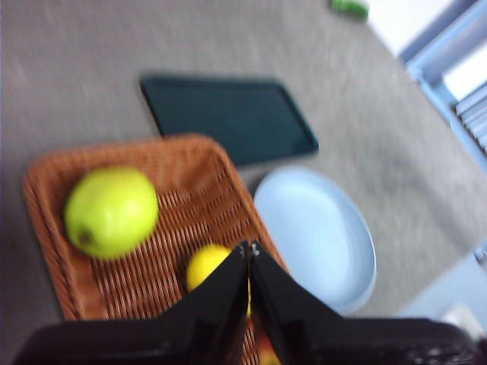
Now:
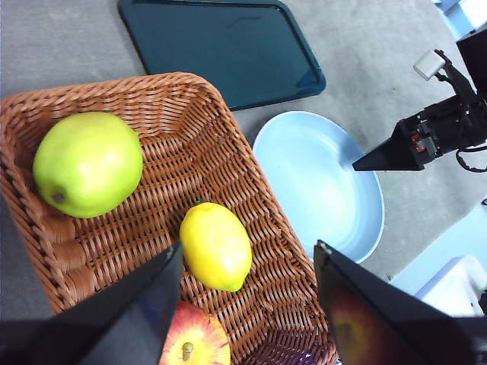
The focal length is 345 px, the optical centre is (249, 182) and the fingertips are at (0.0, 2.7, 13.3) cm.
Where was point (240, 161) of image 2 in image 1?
[242, 210]
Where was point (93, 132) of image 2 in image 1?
[118, 184]
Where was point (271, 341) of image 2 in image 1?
out of view
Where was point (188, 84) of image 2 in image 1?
[198, 146]
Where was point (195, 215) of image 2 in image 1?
[200, 259]
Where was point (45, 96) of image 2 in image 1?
[77, 155]
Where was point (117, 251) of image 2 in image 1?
[128, 289]
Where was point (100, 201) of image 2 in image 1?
[120, 242]
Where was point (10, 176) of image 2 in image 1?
[45, 220]
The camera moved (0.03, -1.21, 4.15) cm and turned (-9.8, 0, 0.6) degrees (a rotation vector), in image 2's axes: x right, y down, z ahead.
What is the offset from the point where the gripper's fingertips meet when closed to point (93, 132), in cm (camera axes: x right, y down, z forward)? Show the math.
In image 1: (118, 184)
Lens distortion: small
With the camera's turn undone = (118, 184) rotated by (9.8, 0, -0.6) degrees = (116, 126)
Shift in x = 116 - 93 = 23 px
Pixels from centre = 116 - 249 = -133 px
Depth = (focal length * move right - pixels from centre * move ahead) / shift = (345 * 0.03 - (-133) * 4.15) / 23 = (10.35 - (-551.95)) / 23 = 562.3 / 23 = 24.4 cm
Right of the camera = (x - centre x) * depth / focal length = (93 - 249) * 24.4 / 345 = -11.0 cm
Down from the camera = (y - centre y) * depth / focal length = (132 - 182) * 24.4 / 345 = -3.5 cm
From the fingertips = (right, down, depth) - fingertips = (-11.0, -3.5, 24.4) - (0.0, 2.7, 13.3) = (-11.0, -6.2, 11.1) cm
Would closing now pinch that exact spot? no
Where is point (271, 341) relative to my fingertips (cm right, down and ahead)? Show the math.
In image 1: out of view, so can't triangulate
Depth ~ 32.2 cm
Right of the camera = (x - centre x) * depth / focal length = (271 - 249) * 32.2 / 345 = 2.1 cm
Down from the camera = (y - centre y) * depth / focal length = (341 - 182) * 32.2 / 345 = 14.8 cm
From the fingertips = (right, down, depth) - fingertips = (2.1, 14.8, 32.2) - (0.0, 2.7, 13.3) = (2.1, 12.1, 18.9) cm
Would closing now pinch that exact spot? no
